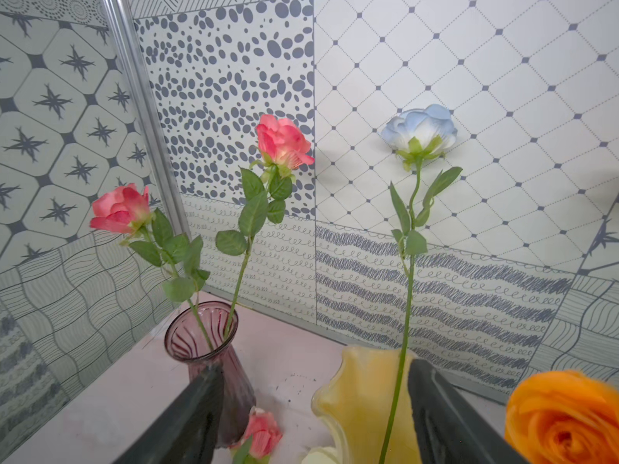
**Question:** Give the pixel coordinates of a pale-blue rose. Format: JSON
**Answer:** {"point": [420, 128]}

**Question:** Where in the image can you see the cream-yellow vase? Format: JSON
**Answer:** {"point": [360, 397]}

